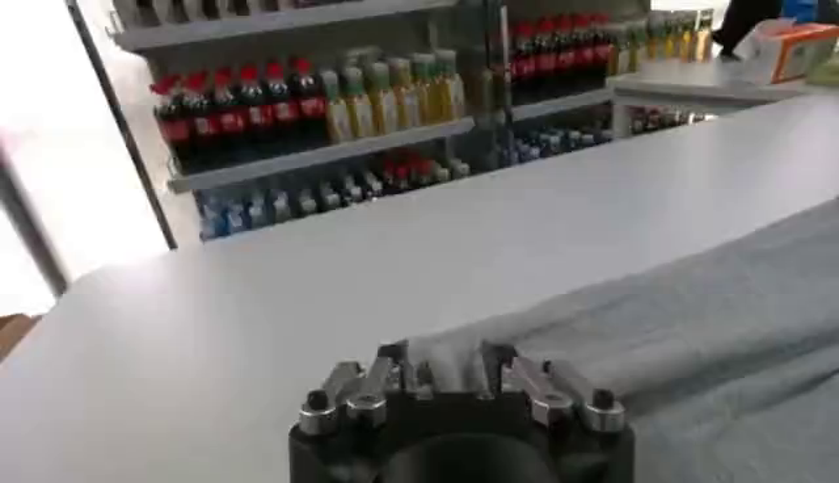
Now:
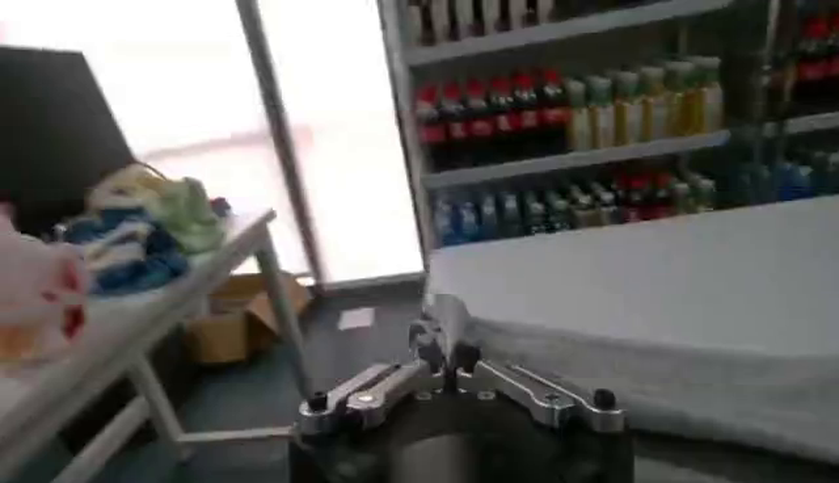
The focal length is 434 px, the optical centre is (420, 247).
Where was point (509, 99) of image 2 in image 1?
[258, 90]
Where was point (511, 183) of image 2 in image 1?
[280, 179]
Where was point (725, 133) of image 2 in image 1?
[469, 120]
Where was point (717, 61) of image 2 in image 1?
[453, 54]
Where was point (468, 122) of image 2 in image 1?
[215, 117]
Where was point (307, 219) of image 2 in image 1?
[47, 244]
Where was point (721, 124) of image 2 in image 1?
[465, 112]
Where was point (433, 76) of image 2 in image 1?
[179, 65]
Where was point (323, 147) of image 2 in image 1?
[53, 153]
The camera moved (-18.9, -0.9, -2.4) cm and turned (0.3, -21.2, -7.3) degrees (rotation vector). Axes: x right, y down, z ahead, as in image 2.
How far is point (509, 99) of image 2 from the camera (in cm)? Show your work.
Same point in image 1: (258, 90)
Lens distortion: small
Corrected for the turn = (258, 90) rotated by (-0.3, 21.2, 7.3) degrees = (445, 93)
Shift in x = 445 − 509 = -64 px
Pixels from centre = 445 − 420 = 25 px
Depth = (focal length × move right − pixels from centre × move ahead) ÷ shift = (434 × (-18.9) − 25 × (-2.4)) ÷ (-64) = (-8202.6 − (-60)) ÷ (-64) = -8142.6 ÷ (-64) = 127.2 cm
